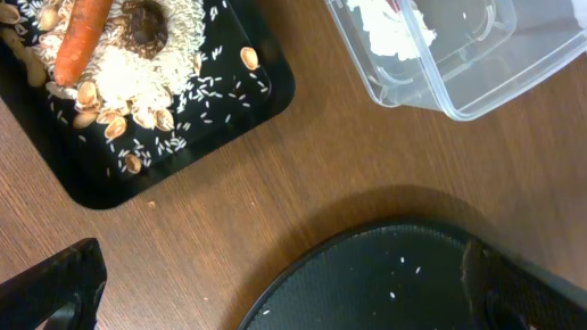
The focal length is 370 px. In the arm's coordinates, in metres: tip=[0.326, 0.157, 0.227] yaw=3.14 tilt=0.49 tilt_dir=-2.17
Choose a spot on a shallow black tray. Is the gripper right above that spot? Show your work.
Shallow black tray: at (82, 158)
Where the gripper would land: (210, 151)
Offset right in the picture ~ -0.099 m
Offset up in the picture ~ -0.004 m
Picture right, in the arm's axes = (cos(yaw), sin(yaw)) = (cos(3.14), sin(3.14)) = (-1.000, 0.002)
Picture up, in the arm's axes = (-sin(yaw), cos(yaw)) = (-0.002, -1.000)
Move = offset right * picture right + offset up * picture up = -0.099 * (-1.000, 0.002) + (-0.004) * (-0.002, -1.000) = (0.099, 0.004) m
New position = tip + move = (0.326, 0.157) + (0.099, 0.004) = (0.425, 0.161) m
Length of the move = sqrt(0.099**2 + 0.004**2) = 0.099 m
Lined up (within 0.02 m)? 0.099 >= 0.02, so no
